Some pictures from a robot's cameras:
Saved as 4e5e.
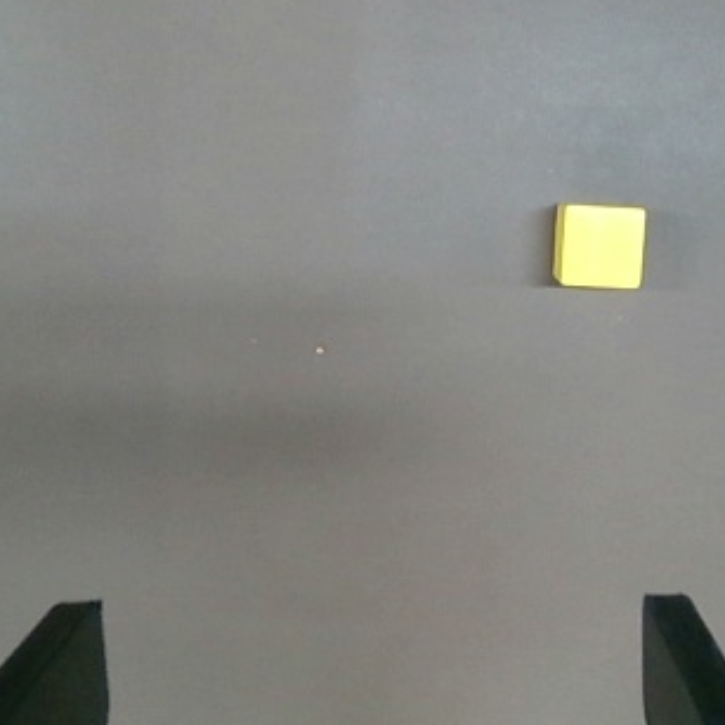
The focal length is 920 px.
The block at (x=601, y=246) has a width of 0.06 m.
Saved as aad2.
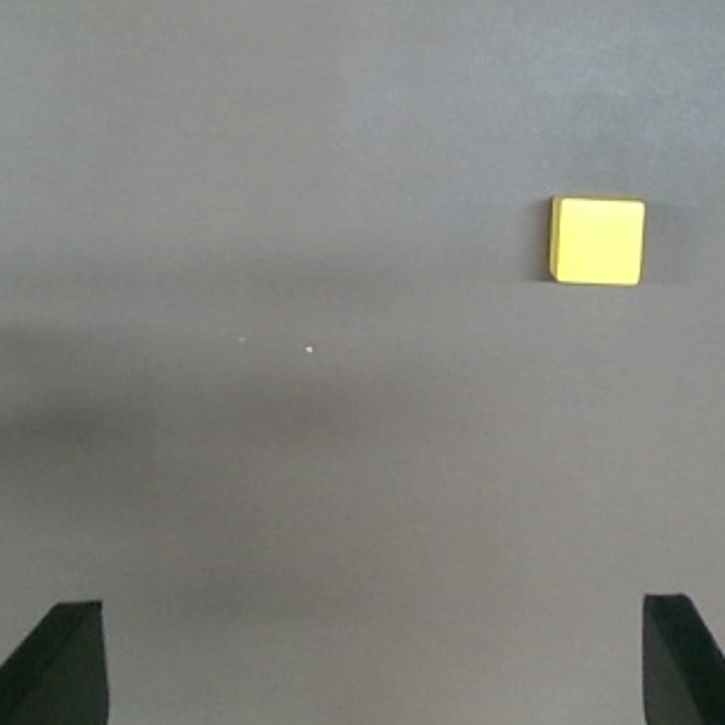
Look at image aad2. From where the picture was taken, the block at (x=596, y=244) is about 0.54 m away.
